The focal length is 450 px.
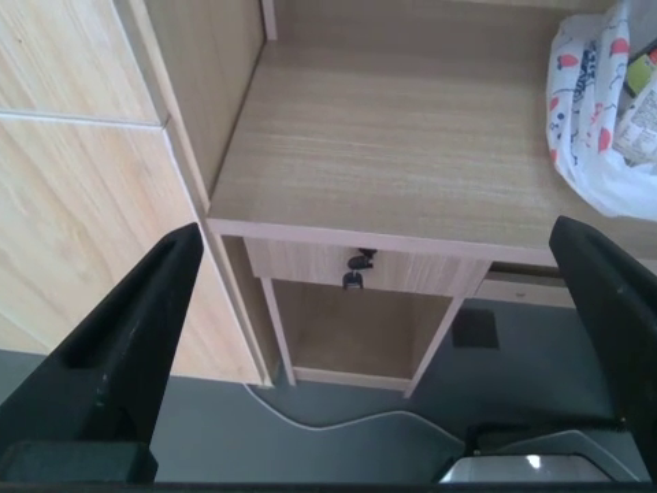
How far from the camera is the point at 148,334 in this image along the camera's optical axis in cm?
9.4

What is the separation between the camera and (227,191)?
497mm

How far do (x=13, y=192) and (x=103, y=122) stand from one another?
7.35 inches

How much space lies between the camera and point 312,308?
1.066m

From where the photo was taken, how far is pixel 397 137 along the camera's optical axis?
0.549 metres

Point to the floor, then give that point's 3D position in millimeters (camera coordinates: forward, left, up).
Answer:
(333, 452), at (1011, -9, -463)

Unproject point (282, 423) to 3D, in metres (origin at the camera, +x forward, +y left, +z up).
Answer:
(1.048, 0.108, -0.413)

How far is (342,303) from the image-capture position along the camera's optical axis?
3.533ft

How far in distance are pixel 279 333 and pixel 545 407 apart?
694mm

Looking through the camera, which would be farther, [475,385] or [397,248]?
[475,385]

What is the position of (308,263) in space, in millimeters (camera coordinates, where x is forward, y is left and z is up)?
(551, 25, -22)

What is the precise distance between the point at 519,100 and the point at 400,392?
736 millimetres

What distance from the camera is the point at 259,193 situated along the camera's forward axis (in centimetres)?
49.5

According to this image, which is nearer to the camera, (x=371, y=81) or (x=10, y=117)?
(x=10, y=117)

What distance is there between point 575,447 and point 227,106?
1042 millimetres

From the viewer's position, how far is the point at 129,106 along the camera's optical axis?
0.376 m

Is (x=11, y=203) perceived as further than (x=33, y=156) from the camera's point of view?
Yes

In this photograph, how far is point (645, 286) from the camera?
0.322 ft
